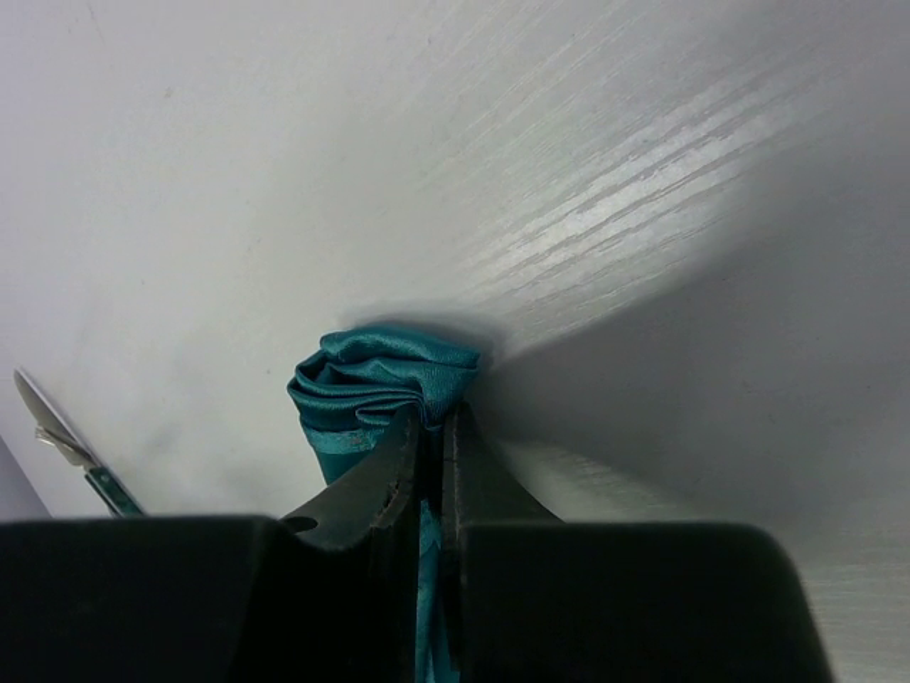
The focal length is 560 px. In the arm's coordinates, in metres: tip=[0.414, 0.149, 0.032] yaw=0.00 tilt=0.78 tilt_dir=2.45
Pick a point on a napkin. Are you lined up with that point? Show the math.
Napkin: pixel (377, 377)
Going straight down, the gripper lands at: (459, 404)
Error right in the image ≈ -0.017 m
Error up in the image ≈ 0.009 m
Image right, in the arm's axes = (cos(yaw), sin(yaw)) = (cos(0.00), sin(0.00)) = (1.000, 0.000)
Image up, in the arm's axes = (-sin(yaw), cos(yaw)) = (0.000, 1.000)
Move = error right * image right + error up * image up = -0.017 * (1.000, 0.000) + 0.009 * (0.000, 1.000) = (-0.017, 0.009) m
New position = tip + move = (0.414, 0.149) + (-0.017, 0.009) = (0.397, 0.158) m
Length of the move = sqrt((-0.017)^2 + 0.009^2) = 0.019 m
Lined up (within 0.02 m)? 0.019 < 0.02, so yes
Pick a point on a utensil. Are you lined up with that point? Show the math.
Utensil: pixel (59, 427)
Going straight down, the gripper lands at: (459, 404)
Error right in the image ≈ -0.381 m
Error up in the image ≈ -0.145 m
Image right, in the arm's axes = (cos(yaw), sin(yaw)) = (cos(0.00), sin(0.00)) = (1.000, 0.000)
Image up, in the arm's axes = (-sin(yaw), cos(yaw)) = (0.000, 1.000)
Move = error right * image right + error up * image up = -0.381 * (1.000, 0.000) + (-0.145) * (0.000, 1.000) = (-0.381, -0.145) m
New position = tip + move = (0.414, 0.149) + (-0.381, -0.145) = (0.033, 0.004) m
Length of the move = sqrt((-0.381)^2 + (-0.145)^2) = 0.408 m
Lined up (within 0.02 m)? 0.408 >= 0.02, so no
